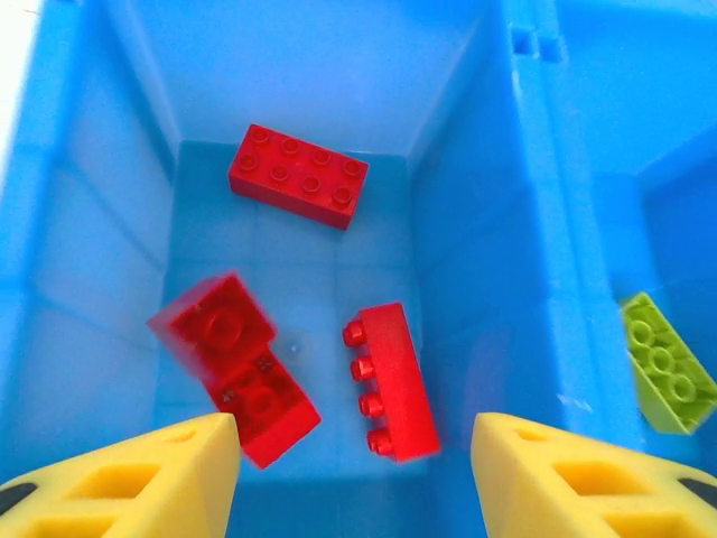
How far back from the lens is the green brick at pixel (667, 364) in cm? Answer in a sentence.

The distance from the camera to the green brick at pixel (667, 364) comes out to 21.9 cm.

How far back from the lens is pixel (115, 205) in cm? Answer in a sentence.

The distance from the camera to pixel (115, 205) comes out to 15.1 cm.

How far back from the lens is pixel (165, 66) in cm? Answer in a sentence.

The distance from the camera to pixel (165, 66) comes out to 18.3 cm.

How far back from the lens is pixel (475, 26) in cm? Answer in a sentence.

The distance from the camera to pixel (475, 26) comes out to 16.5 cm.

